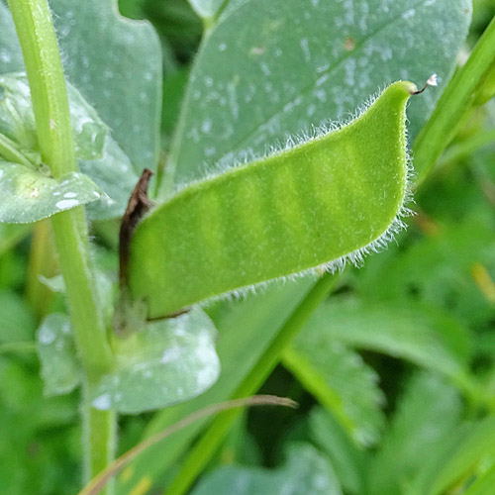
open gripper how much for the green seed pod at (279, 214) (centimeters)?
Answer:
~1.5 centimeters
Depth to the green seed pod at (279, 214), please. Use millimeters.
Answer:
~114 millimeters
